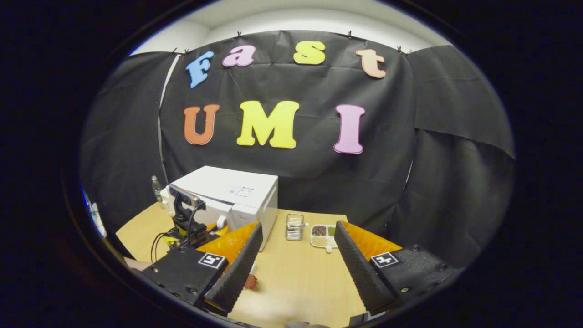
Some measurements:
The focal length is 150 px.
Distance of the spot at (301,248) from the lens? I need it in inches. I'd estimate 20.2 inches.
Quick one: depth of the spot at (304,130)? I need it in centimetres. About 77.3 centimetres.
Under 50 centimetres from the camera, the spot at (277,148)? no
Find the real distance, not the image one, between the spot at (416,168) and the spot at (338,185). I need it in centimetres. 50.5 centimetres
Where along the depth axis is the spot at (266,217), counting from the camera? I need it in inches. I'd say 19.7 inches.
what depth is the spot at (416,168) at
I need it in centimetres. Looks like 61.0 centimetres.
